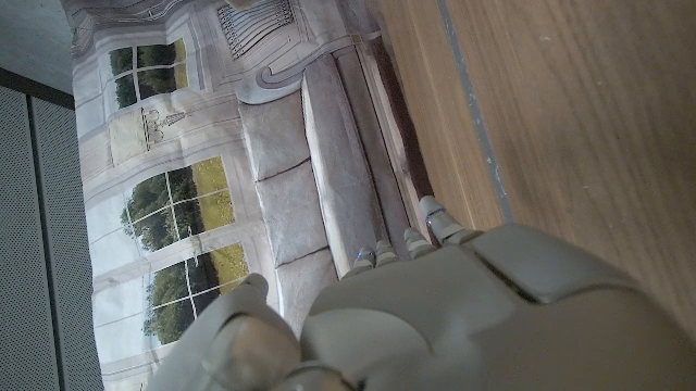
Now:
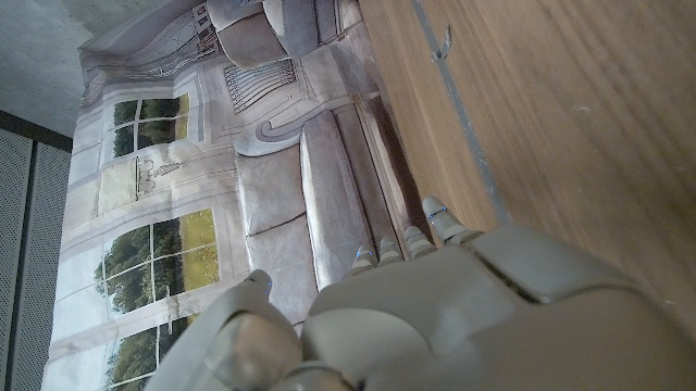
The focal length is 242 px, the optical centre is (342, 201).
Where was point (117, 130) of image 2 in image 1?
[117, 80]
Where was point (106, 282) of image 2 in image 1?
[132, 226]
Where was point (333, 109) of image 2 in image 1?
[333, 51]
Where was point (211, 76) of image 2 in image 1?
[204, 18]
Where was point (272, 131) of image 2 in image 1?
[273, 78]
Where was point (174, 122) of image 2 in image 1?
[173, 70]
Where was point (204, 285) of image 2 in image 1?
[222, 225]
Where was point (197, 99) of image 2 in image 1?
[192, 44]
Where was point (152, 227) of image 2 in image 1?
[167, 175]
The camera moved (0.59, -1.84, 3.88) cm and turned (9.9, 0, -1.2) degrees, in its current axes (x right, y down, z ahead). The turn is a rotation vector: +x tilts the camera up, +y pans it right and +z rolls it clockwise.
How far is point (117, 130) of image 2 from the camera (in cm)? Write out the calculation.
In image 1: (117, 80)
Lens distortion: small, but non-square pixels can throw off triangulation
Depth ≈ 61.4 cm
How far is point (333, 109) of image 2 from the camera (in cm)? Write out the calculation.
In image 1: (333, 51)
Lens distortion: small, but non-square pixels can throw off triangulation
Depth ≈ 54.5 cm
